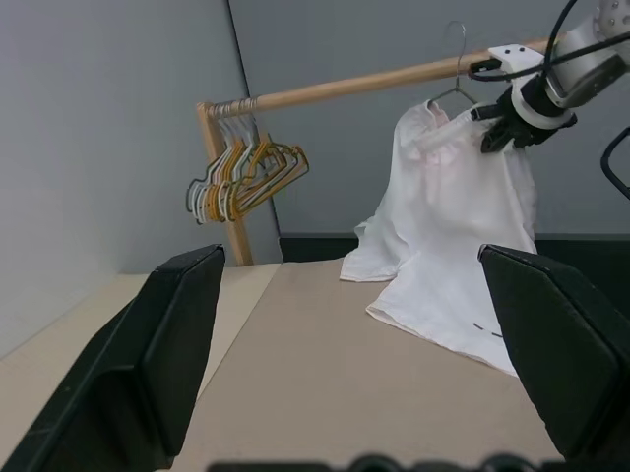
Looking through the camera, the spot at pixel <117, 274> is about 0.81 meters away.
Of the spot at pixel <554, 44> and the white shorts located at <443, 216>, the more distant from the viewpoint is the white shorts located at <443, 216>.
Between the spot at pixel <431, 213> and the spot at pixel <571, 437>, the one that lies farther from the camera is the spot at pixel <431, 213>.
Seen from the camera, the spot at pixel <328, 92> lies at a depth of 0.66 meters.
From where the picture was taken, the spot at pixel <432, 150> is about 0.58 meters away.
